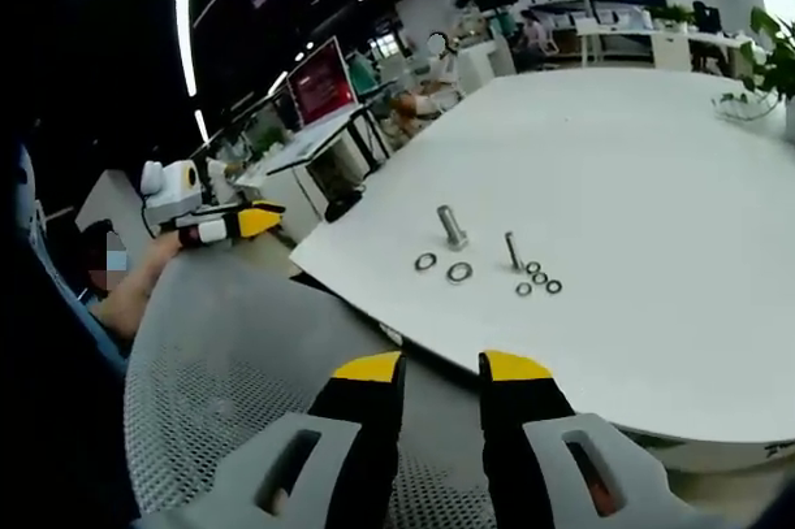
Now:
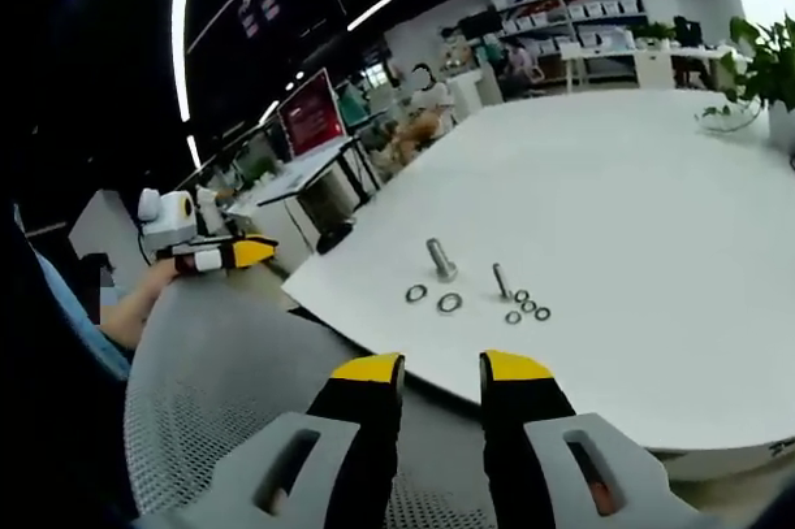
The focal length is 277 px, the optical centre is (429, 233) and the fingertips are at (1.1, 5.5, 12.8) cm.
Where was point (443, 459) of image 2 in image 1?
[445, 434]
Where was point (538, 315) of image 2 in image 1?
[549, 288]
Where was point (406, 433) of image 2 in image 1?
[410, 415]
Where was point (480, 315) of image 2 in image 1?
[490, 285]
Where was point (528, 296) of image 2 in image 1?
[540, 268]
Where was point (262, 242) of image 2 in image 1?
[268, 209]
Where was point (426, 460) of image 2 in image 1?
[429, 438]
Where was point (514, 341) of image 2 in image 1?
[523, 314]
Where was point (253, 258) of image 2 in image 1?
[258, 226]
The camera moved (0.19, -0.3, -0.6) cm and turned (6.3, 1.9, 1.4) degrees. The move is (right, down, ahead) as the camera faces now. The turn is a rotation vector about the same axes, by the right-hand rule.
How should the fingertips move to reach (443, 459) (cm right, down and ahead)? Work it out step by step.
Match in image 1: (445, 434)
Lens distortion: too large to triangulate
Depth by eye ≈ 19.5 cm
Right of the camera ≈ 1.3 cm
Down from the camera ≈ 21.4 cm
From the fingertips = (right, down, depth) − fingertips = (1.3, 21.4, 19.5) − (1.1, 5.5, 12.8) = (0.2, 15.9, 6.7) cm
Between the fingers? no
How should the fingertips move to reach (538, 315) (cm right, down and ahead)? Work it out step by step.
Match in image 1: (549, 288)
Lens distortion: small
Corrected for the turn = (549, 288) rotated by (-6.3, -1.9, -1.4) degrees = (543, 317)
Shift in x = 543 − 538 = 5 px, too small to triangulate
Depth by eye ≈ 29.4 cm
Right of the camera ≈ 12.7 cm
Down from the camera ≈ 9.6 cm
From the fingertips = (right, down, depth) − fingertips = (12.7, 9.6, 29.4) − (1.1, 5.5, 12.8) = (11.6, 4.1, 16.6) cm
Between the fingers? no
